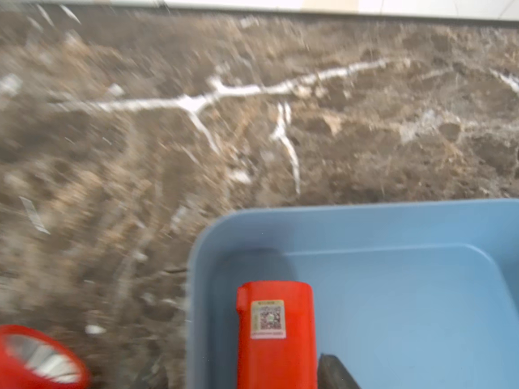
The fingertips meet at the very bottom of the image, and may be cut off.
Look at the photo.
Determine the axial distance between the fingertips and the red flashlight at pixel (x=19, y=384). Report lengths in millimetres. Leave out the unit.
9
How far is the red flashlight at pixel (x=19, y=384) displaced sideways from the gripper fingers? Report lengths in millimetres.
left 82
